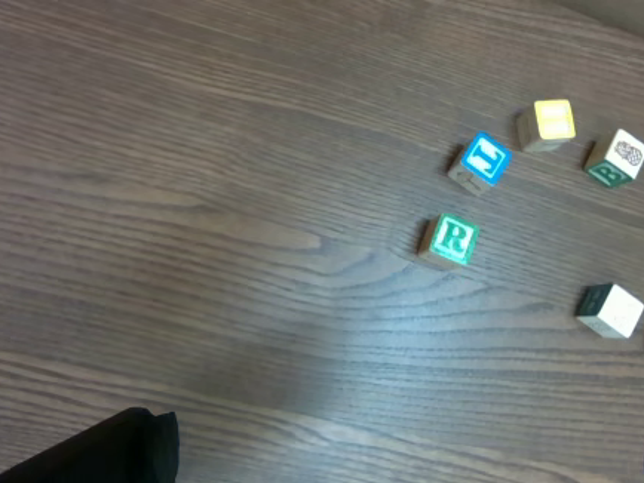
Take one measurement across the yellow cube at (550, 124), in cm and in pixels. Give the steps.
Actual size ≈ 4.2 cm
Endpoints: (517, 128), (573, 123)
Apparent size = √((573 - 517)² + (128 - 123)²) = 56 px
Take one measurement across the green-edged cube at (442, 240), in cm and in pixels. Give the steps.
Actual size ≈ 3.5 cm
Endpoints: (424, 234), (472, 250)
Apparent size = √((472 - 424)² + (250 - 234)²) = 51 px
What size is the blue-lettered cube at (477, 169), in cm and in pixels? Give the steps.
Actual size ≈ 3.9 cm
Endpoints: (465, 186), (498, 142)
Apparent size = √((498 - 465)² + (186 - 142)²) = 55 px
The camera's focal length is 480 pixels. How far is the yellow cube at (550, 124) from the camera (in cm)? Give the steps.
Depth = focal length × actual size / apparent size = 480 × 4.2 / 56 = 36.0 cm
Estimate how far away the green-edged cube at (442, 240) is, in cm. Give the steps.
Depth = focal length × actual size / apparent size = 480 × 3.5 / 51 = 32.9 cm
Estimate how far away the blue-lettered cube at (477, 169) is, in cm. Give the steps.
Depth = focal length × actual size / apparent size = 480 × 3.9 / 55 = 34.0 cm
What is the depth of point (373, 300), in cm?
34.8
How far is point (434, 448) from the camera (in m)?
0.345
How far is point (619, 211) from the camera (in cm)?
40.2
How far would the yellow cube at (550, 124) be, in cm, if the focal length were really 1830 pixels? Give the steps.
Depth = focal length × actual size / apparent size = 1830 × 4.2 / 56 = 137.2 cm
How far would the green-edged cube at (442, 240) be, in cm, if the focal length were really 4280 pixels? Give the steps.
Depth = focal length × actual size / apparent size = 4280 × 3.5 / 51 = 293.7 cm
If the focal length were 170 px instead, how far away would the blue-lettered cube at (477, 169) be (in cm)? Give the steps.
Depth = focal length × actual size / apparent size = 170 × 3.9 / 55 = 12.1 cm
